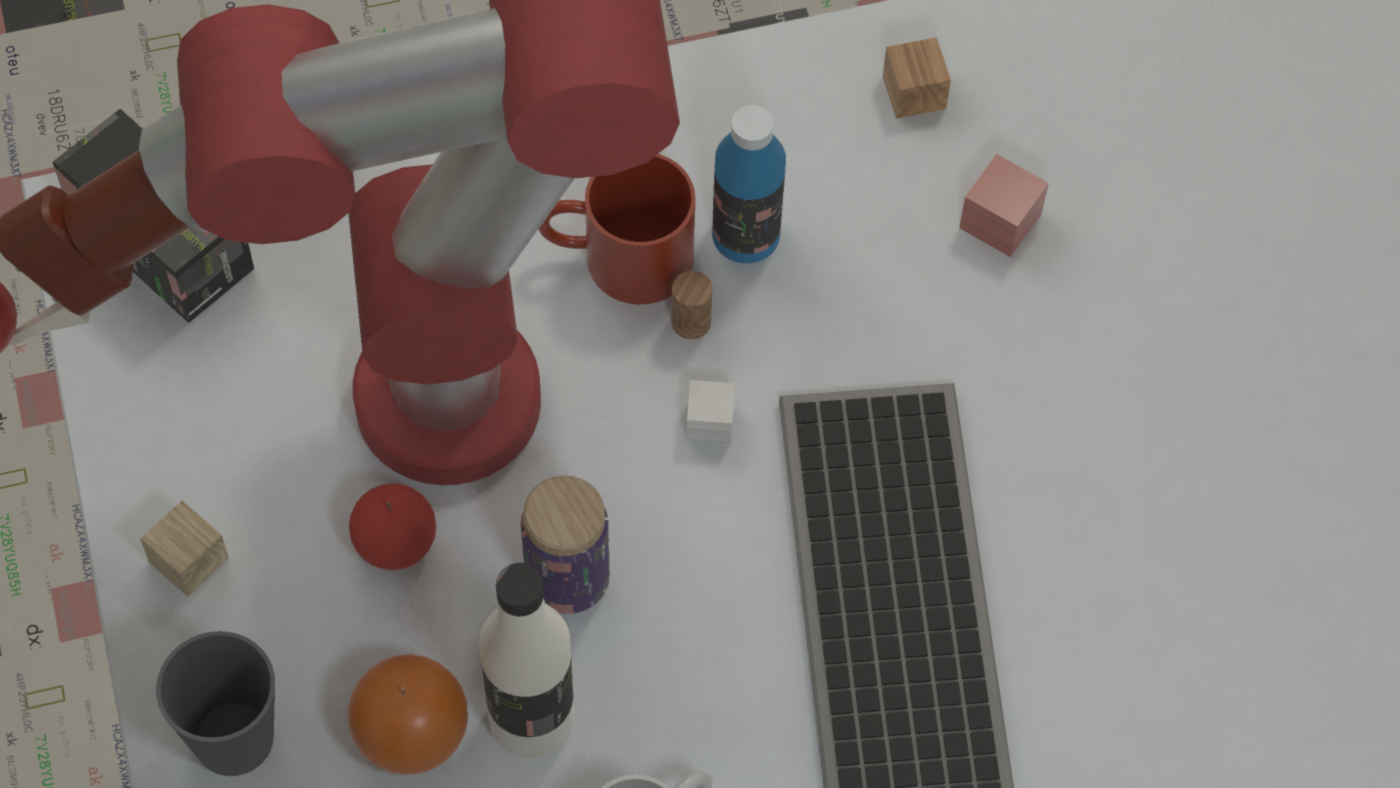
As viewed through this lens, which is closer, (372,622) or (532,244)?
(372,622)

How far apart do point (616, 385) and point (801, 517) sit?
17.7 cm

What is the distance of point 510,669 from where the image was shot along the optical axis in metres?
1.933

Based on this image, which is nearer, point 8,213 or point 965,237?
point 8,213

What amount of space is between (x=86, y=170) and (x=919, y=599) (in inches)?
27.13

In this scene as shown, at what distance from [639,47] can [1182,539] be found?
0.629m

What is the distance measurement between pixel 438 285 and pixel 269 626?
0.310 metres

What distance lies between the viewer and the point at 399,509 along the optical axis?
208.7cm

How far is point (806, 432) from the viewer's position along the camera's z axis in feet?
7.102

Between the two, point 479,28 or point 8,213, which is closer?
point 479,28

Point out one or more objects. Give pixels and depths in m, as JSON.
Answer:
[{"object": "block", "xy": [184, 548], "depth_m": 2.088}, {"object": "cylinder", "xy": [691, 304], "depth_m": 2.172}]

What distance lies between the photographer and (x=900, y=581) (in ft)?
6.926

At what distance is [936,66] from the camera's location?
2.286 metres

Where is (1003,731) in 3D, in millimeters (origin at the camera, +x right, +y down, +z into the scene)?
(211, 235, 2063)

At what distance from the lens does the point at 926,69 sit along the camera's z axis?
89.93 inches

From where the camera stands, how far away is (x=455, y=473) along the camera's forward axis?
2.138m

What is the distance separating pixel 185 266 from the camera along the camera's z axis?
215.5 centimetres

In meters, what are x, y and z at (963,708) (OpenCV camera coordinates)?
(0.184, 0.220, 2.070)
